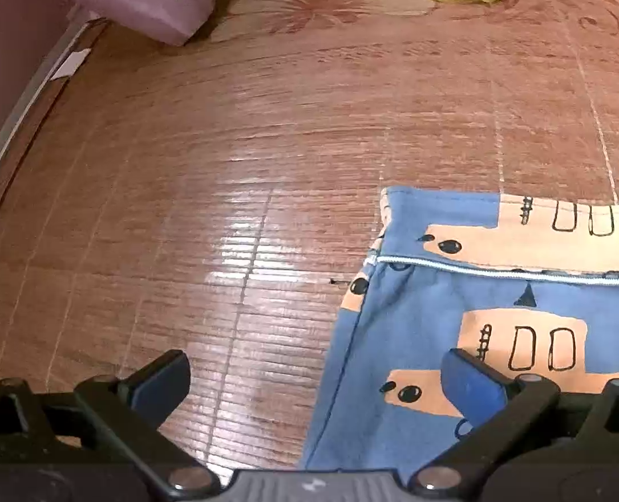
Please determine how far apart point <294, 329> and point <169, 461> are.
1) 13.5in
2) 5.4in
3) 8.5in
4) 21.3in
2
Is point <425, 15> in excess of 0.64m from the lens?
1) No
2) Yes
1
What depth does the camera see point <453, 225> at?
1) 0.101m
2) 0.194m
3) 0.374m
2
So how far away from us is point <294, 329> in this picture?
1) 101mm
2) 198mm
2
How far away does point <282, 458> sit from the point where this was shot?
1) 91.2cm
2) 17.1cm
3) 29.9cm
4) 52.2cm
2
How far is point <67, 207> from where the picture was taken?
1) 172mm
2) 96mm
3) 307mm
3
